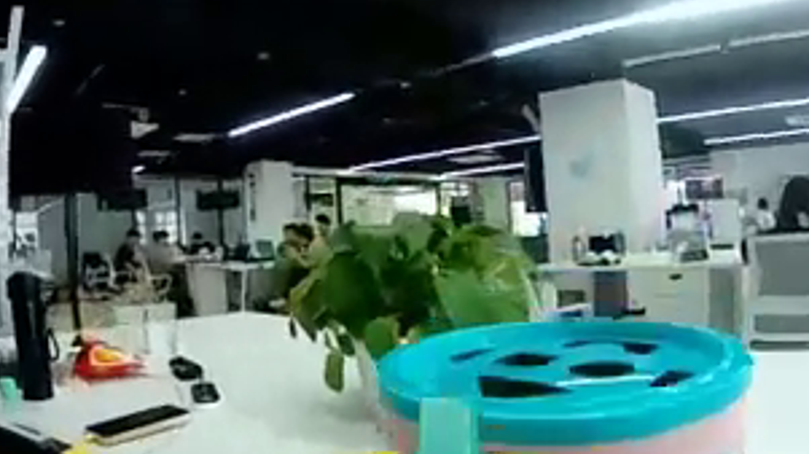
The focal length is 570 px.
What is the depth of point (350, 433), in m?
0.726
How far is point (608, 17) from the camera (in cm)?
402.2
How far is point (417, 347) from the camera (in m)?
0.334
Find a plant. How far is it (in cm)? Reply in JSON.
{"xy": [420, 275], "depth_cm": 72.7}
